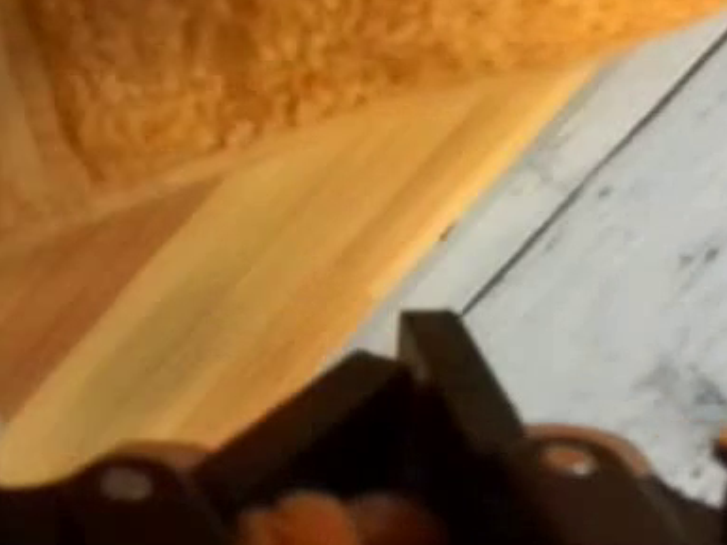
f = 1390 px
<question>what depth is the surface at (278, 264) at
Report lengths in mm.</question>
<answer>211 mm</answer>
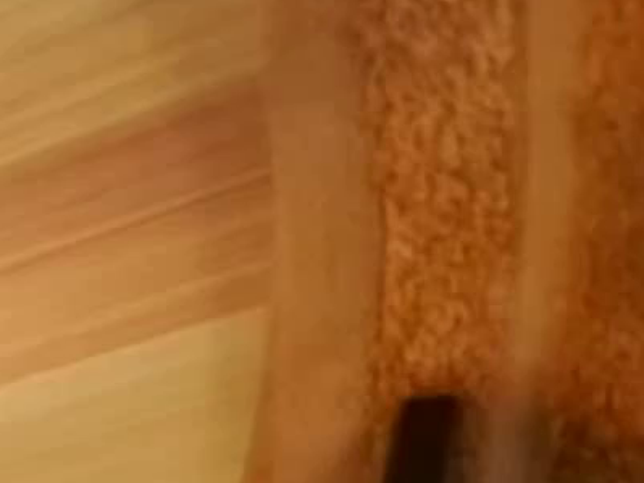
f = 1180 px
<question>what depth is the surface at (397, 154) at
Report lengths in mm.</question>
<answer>150 mm</answer>
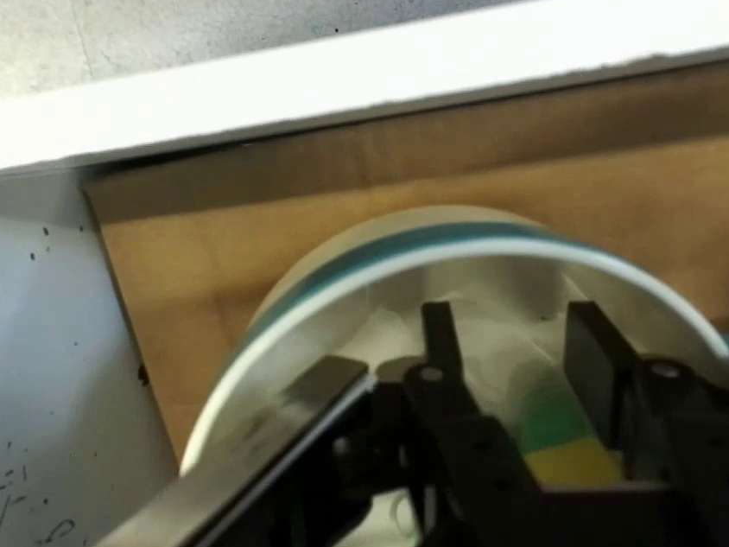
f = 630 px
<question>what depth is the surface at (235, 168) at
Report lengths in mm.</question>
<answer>184 mm</answer>
